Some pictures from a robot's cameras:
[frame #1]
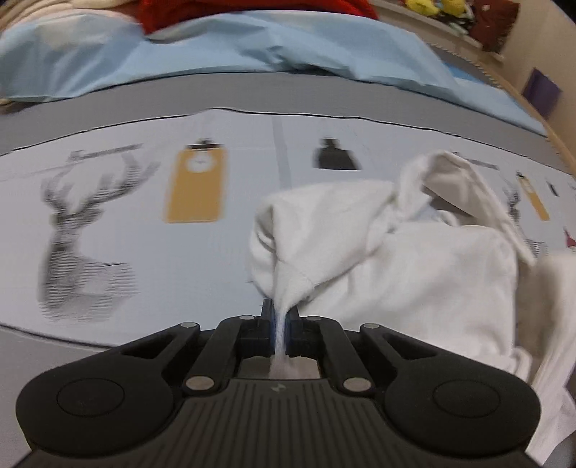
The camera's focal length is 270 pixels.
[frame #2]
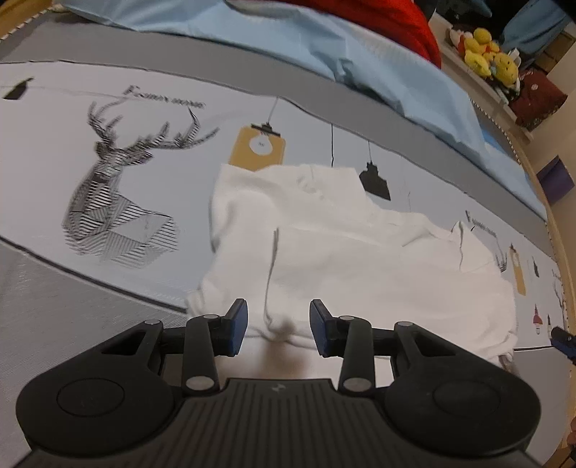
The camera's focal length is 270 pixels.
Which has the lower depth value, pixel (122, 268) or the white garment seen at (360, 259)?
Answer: Pixel (122, 268) is nearer the lens.
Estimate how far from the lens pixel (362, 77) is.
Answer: About 17.9 inches from the camera.
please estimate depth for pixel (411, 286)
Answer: 11.8 inches, roughly.
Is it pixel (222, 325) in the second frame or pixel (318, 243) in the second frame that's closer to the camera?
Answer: Should be pixel (222, 325) in the second frame.
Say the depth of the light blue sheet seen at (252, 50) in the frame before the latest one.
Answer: Maybe 16.5 inches.
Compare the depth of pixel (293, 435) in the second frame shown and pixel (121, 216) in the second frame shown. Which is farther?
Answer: Probably pixel (121, 216) in the second frame shown.
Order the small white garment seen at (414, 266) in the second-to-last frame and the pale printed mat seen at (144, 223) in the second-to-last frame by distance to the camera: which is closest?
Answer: The small white garment, by the look of it.
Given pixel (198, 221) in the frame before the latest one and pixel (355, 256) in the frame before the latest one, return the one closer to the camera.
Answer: Pixel (355, 256) in the frame before the latest one.
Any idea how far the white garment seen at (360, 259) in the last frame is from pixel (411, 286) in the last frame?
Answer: My estimate is 3.2 inches.
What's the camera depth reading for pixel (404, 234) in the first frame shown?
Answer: About 7.2 inches.
